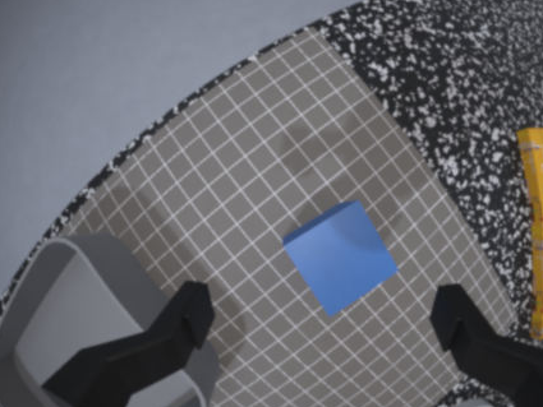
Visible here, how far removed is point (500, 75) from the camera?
213mm

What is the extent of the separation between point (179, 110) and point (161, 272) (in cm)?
13.0

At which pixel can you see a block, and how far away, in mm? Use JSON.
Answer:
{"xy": [340, 255], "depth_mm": 159}

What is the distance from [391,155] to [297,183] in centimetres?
8.1

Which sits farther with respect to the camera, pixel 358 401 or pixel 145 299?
pixel 358 401

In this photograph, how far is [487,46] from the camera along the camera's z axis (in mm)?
214

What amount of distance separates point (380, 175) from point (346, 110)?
60mm

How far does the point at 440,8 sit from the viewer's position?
21.6cm

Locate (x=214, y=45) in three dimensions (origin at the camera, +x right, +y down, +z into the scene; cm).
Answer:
(-22.5, -55.3, 88.5)

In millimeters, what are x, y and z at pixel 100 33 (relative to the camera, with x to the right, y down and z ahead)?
(-760, -689, 901)

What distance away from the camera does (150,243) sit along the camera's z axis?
214 mm

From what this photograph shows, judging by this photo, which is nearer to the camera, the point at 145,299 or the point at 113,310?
the point at 145,299

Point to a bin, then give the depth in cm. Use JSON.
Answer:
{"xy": [76, 323], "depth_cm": 21.1}

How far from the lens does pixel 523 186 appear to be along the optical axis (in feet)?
0.684

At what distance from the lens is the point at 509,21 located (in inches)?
8.45

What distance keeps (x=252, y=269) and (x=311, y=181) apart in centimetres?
8.1

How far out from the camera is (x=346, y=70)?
0.215m

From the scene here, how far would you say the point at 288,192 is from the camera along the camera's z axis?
21.3cm
